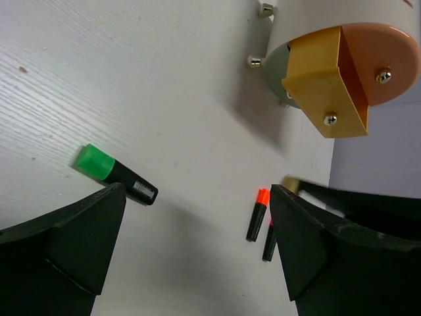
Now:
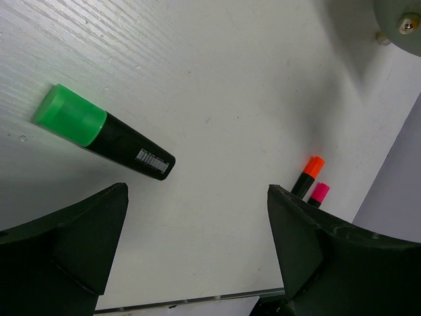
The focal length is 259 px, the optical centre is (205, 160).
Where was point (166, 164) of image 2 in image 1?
[153, 192]
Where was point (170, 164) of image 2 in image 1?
[155, 192]
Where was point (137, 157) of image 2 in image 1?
[134, 186]
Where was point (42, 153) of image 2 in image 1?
[77, 187]
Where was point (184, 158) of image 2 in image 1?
[164, 191]
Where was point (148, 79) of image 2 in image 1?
[136, 140]
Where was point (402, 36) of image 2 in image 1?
[291, 100]
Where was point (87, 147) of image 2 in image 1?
[103, 180]
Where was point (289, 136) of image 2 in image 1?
[236, 174]
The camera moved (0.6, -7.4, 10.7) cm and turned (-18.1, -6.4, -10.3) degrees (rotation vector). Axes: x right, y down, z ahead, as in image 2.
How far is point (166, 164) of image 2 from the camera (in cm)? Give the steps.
Match in image 1: (153, 192)
Lens distortion: small
Without the rotation = (153, 192) rotated by (18.1, 6.4, 10.3) degrees = (185, 103)
Disparity in y = 103 - 164 = -61 px
Pixels from centre = 103 - 160 = -57 px
Depth = (focal length * move down - pixels from centre * move ahead) / disparity = (259 * (-7.4) - (-57) * 10.7) / (-61) = (-1916.6 - (-609.9)) / (-61) = -1306.7 / (-61) = 21.4 cm
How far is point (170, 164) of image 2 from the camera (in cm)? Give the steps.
Match in image 1: (155, 192)
Lens distortion: small
Without the rotation = (155, 192) rotated by (18.1, 6.4, 10.3) degrees = (187, 103)
Disparity in y = 103 - 164 = -61 px
Pixels from centre = 103 - 160 = -57 px
Depth = (focal length * move down - pixels from centre * move ahead) / disparity = (259 * (-7.4) - (-57) * 10.7) / (-61) = (-1916.6 - (-609.9)) / (-61) = -1306.7 / (-61) = 21.4 cm
